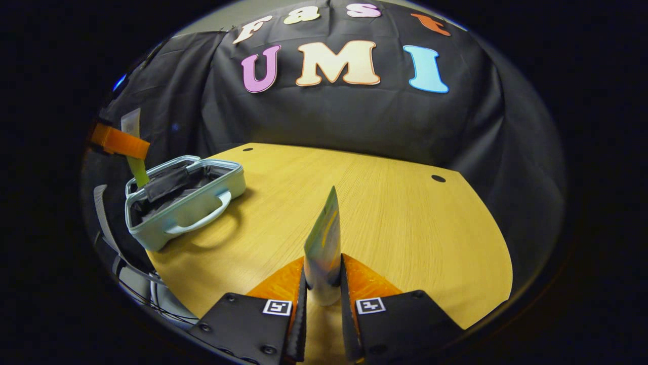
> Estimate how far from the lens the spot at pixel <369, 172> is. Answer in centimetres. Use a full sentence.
In this image, the depth of the spot at pixel <369, 172> is roughly 51 centimetres.
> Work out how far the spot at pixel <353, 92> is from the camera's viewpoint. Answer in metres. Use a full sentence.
Along the camera's viewing axis, the spot at pixel <353, 92> is 0.56 metres out.
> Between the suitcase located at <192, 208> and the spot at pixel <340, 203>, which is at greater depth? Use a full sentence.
Out of the suitcase located at <192, 208> and the spot at pixel <340, 203>, the one further from the camera is the spot at pixel <340, 203>.
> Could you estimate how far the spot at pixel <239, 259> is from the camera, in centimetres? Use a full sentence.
The spot at pixel <239, 259> is at a depth of 21 centimetres.
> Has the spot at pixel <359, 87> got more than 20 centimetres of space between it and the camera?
Yes.
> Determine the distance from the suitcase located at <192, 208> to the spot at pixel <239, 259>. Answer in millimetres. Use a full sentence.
The actual distance between the suitcase located at <192, 208> and the spot at pixel <239, 259> is close to 153 millimetres.
